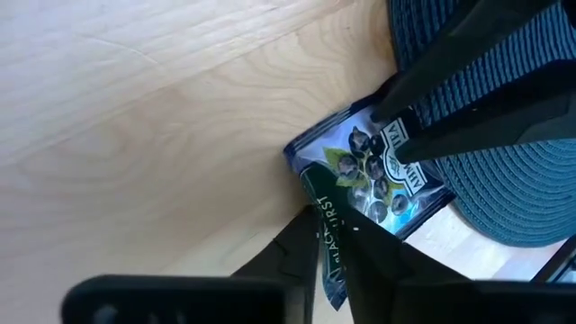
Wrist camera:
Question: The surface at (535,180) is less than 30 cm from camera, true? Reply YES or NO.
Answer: YES.

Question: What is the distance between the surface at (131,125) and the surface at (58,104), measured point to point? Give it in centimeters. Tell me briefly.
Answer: distance from the surface at (131,125) to the surface at (58,104) is roughly 1.7 cm

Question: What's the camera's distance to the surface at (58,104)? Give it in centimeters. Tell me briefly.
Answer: The z-distance from the camera to the surface at (58,104) is 7.2 cm.

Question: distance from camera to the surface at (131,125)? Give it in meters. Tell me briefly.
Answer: The surface at (131,125) sits 0.081 m from the camera.

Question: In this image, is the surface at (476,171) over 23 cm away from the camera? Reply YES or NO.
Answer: NO.

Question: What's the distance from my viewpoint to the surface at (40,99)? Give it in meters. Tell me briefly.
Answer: In this image, the depth of the surface at (40,99) is roughly 0.071 m.

